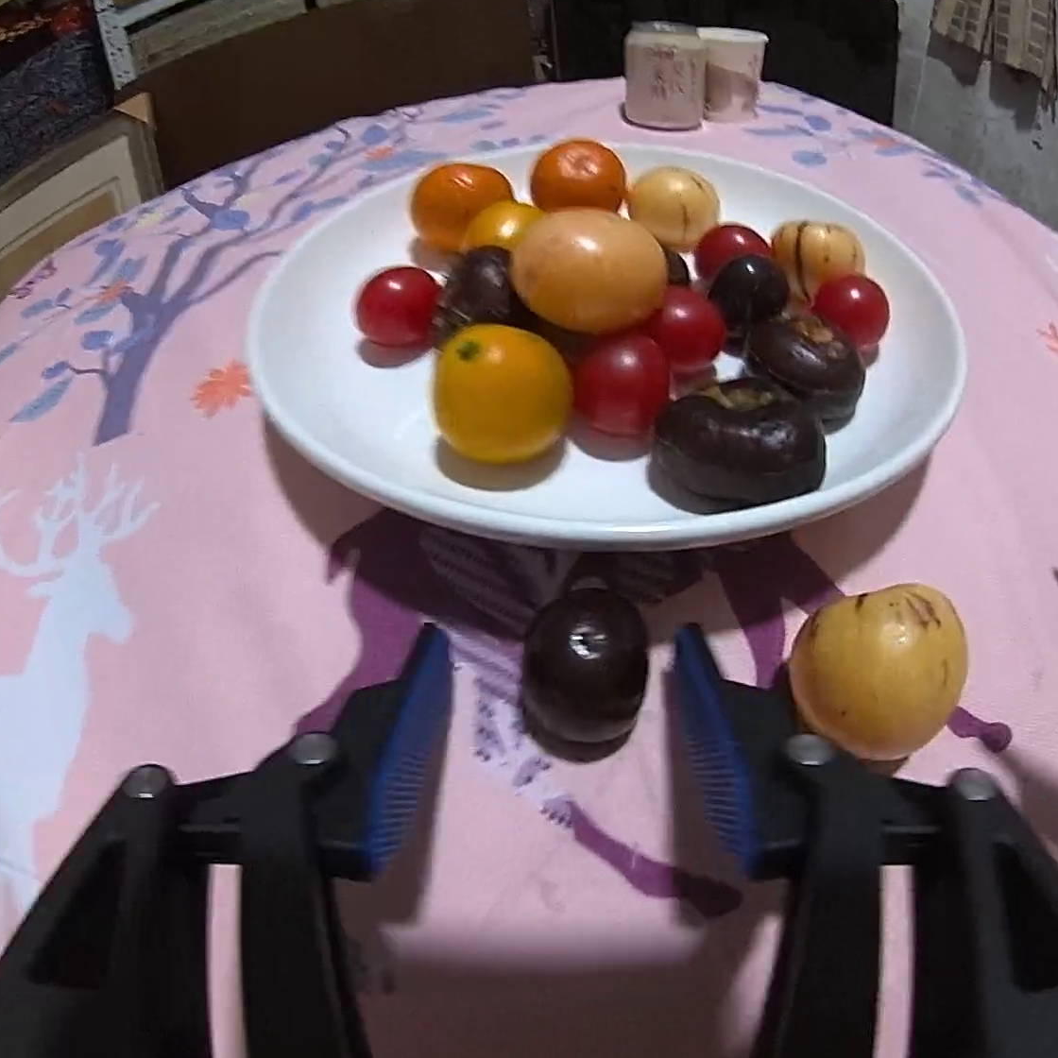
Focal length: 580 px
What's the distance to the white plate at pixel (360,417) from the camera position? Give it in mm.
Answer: It's 172 mm away.
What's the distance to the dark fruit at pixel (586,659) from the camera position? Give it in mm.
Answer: It's 110 mm away.
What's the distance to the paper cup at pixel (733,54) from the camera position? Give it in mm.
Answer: It's 364 mm away.
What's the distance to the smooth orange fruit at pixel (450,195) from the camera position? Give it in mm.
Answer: It's 214 mm away.
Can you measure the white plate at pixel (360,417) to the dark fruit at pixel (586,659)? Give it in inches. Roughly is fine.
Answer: My estimate is 4 in.
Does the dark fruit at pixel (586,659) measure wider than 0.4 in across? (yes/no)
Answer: yes
